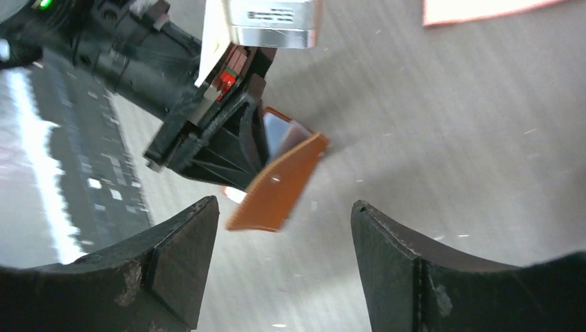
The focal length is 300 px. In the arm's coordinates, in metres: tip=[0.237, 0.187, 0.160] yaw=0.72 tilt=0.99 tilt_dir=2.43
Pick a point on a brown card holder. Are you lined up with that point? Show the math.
Brown card holder: pixel (275, 188)
Going straight down, the gripper lands at: (317, 202)
Gap right in the image: about -0.026 m
Gap up in the image: about 0.011 m
Image right, in the arm's axes = (cos(yaw), sin(yaw)) = (cos(0.72), sin(0.72)) = (0.752, 0.659)
Image up, in the arm's axes = (-sin(yaw), cos(yaw)) = (-0.659, 0.752)
Move = gap right * image right + gap up * image up = -0.026 * (0.752, 0.659) + 0.011 * (-0.659, 0.752) = (-0.027, -0.009) m
Goal = tip + move = (0.237, 0.187) + (-0.027, -0.009) = (0.210, 0.178) m
Length of the move = sqrt((-0.027)^2 + (-0.009)^2) = 0.028 m
Lined up (within 0.02 m)? 0.028 >= 0.02, so no
